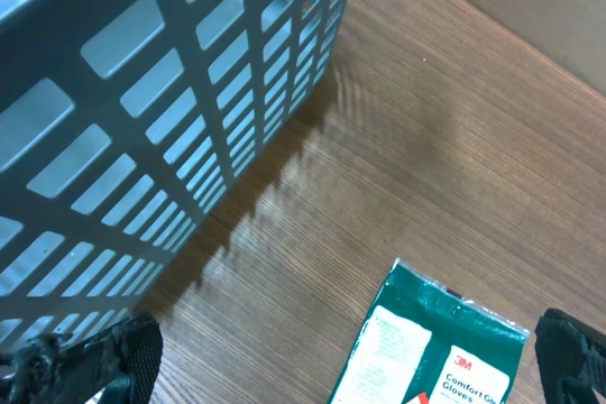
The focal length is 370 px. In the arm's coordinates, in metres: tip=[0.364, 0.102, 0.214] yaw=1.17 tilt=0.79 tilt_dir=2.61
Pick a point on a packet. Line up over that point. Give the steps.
Packet: pixel (435, 352)
Going straight down, the gripper lands at: (314, 328)
Gap right in the image ≈ 0.100 m
Gap up in the image ≈ -0.018 m
Image right, in the arm's axes = (cos(yaw), sin(yaw)) = (cos(1.17), sin(1.17)) = (0.390, 0.921)
Image up, in the arm's axes = (-sin(yaw), cos(yaw)) = (-0.921, 0.390)
Move = gap right * image right + gap up * image up = 0.100 * (0.390, 0.921) + (-0.018) * (-0.921, 0.390) = (0.056, 0.085) m
Target = tip + move = (0.364, 0.102) + (0.056, 0.085) = (0.420, 0.187) m
Distance to move = sqrt(0.056^2 + 0.085^2) = 0.102 m
Lined up to begin with (within 0.02 m)? 0.102 >= 0.02, so no
